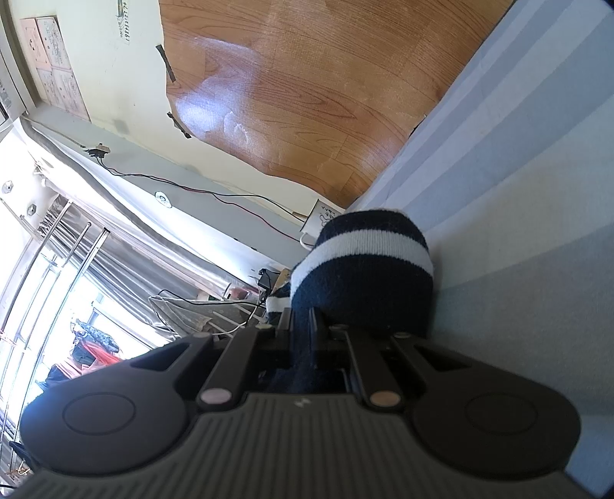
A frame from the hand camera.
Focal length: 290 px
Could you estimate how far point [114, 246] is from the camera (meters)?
Its depth is about 2.259 meters.

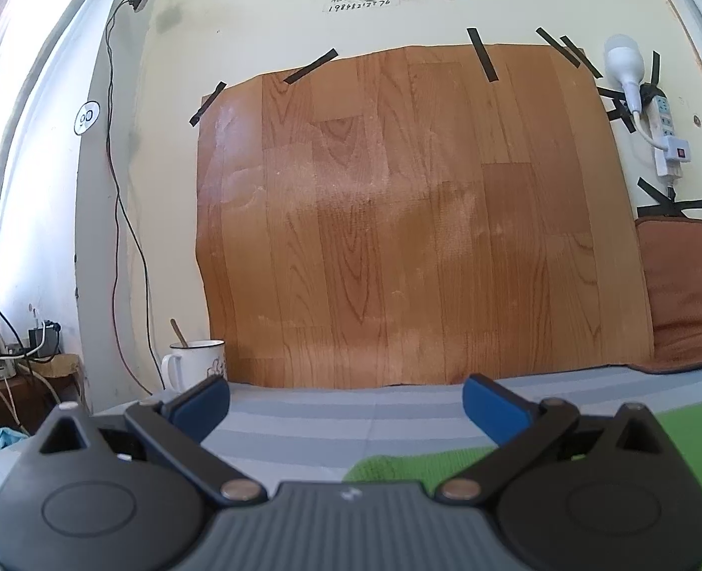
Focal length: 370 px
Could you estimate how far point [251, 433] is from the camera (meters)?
Its depth is about 0.374 meters.

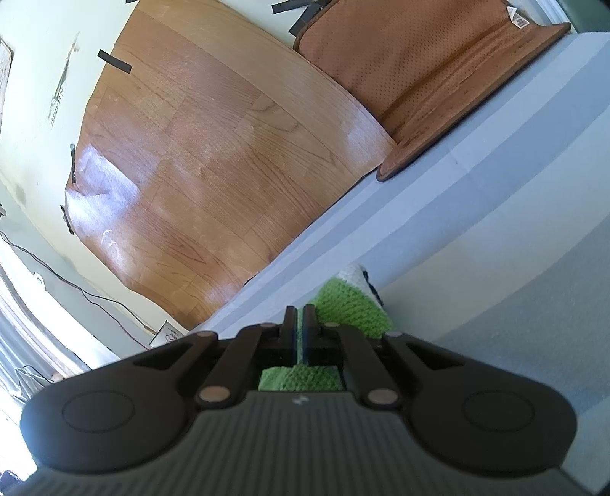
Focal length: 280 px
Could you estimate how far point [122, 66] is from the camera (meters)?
Its depth is about 0.347 meters.

